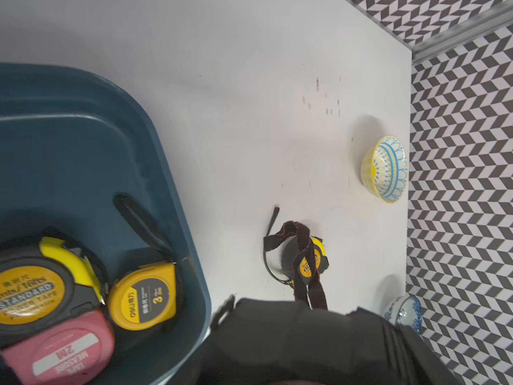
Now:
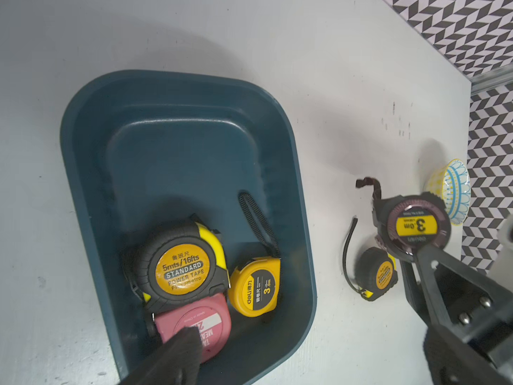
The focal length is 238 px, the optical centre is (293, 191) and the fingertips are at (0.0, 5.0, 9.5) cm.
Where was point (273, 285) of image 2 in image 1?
[166, 292]
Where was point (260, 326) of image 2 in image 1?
[159, 336]
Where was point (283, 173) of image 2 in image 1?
[158, 172]
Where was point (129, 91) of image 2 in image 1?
out of view
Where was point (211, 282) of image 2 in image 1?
[71, 303]
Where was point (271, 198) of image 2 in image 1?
[156, 199]
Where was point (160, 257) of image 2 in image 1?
out of view
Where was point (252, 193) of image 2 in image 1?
[133, 195]
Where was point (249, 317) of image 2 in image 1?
[137, 331]
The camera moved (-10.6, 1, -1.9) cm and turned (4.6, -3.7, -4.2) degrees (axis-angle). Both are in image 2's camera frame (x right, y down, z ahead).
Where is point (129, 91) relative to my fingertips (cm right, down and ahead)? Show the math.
Same point in image 1: out of view, so can't triangulate
Depth ≈ 18.1 cm
Right of the camera ≈ -12.6 cm
Down from the camera ≈ -7.2 cm
Offset = (right, down, depth) - fingertips = (-12.6, -7.2, 18.1) - (0.0, 5.0, 9.5) = (-12.6, -12.2, 8.6) cm
If I closed now, would that point be between the fingertips? no
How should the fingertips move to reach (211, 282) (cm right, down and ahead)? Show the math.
Same point in image 1: (71, 303)
Lens distortion: small
Corrected for the turn = (71, 303) rotated by (-4.6, 3.7, 4.2) degrees = (83, 304)
Disparity in x = 83 - 211 = -128 px
Pixels from centre = 83 - 293 = -210 px
Depth = (focal length * move right - pixels from centre * move ahead) / disparity = (238 * (-10.6) - (-210) * (-1.9)) / (-128) = (-2522.8 - 399) / (-128) = -2921.8 / (-128) = 22.8 cm
Right of the camera ≈ -7.9 cm
Down from the camera ≈ 8.2 cm
Offset = (right, down, depth) - fingertips = (-7.9, 8.2, 22.8) - (0.0, 5.0, 9.5) = (-7.9, 3.2, 13.3) cm
If I closed now, would that point be between the fingertips? no
